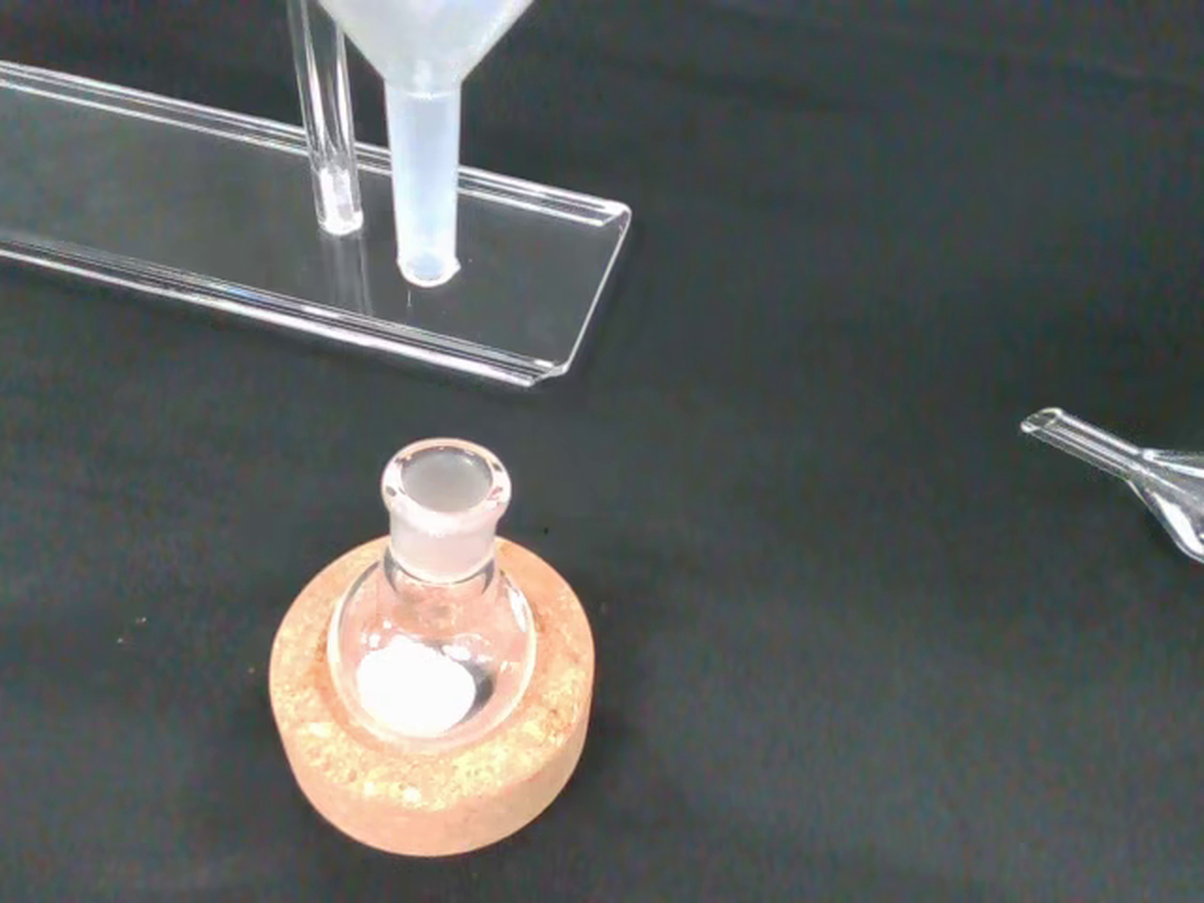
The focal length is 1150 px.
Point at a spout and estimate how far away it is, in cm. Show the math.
Location: (1050, 424)
Endpoints: (1031, 415), (1143, 469)
Size in pixels = √((1143 − 1031)² + (469 − 415)²) = 124 px
Real size ≈ 3.9 cm
Distance = focal length × real size / size in pixels = 1150 × 3.9 / 124 = 36.2 cm
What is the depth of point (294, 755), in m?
0.266
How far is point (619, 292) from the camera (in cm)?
42.0
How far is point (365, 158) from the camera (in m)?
0.457
